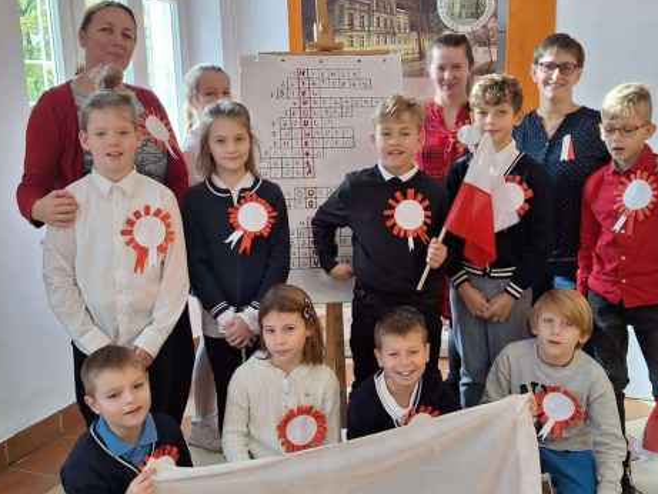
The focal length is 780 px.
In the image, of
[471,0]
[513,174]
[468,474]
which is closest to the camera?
[468,474]

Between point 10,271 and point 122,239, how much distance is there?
96 centimetres

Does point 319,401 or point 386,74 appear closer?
point 319,401

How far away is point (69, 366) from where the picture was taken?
3.29 m

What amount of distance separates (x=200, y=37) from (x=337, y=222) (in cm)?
226

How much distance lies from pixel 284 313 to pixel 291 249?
0.74 metres

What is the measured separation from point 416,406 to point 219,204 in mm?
851

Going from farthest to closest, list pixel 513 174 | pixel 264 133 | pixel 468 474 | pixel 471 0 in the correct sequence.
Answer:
pixel 471 0, pixel 264 133, pixel 513 174, pixel 468 474

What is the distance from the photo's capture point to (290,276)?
285cm

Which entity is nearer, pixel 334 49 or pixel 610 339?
pixel 610 339

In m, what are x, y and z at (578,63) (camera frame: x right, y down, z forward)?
(0.82, -0.60, 2.53)

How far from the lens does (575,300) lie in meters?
2.21

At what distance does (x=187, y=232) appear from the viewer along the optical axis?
2421mm

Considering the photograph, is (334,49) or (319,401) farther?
(334,49)

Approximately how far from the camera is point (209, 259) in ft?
8.00

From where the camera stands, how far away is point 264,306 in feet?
7.19

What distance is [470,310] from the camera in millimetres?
2523

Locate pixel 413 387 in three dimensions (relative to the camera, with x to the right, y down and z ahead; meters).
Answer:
(0.24, 0.40, 2.17)

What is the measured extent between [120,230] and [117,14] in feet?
2.79

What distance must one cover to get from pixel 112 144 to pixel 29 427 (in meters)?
1.44

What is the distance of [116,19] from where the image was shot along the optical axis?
8.66 ft

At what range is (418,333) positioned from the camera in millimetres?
2084

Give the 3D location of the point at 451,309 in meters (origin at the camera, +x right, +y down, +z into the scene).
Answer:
(0.42, 0.21, 2.65)
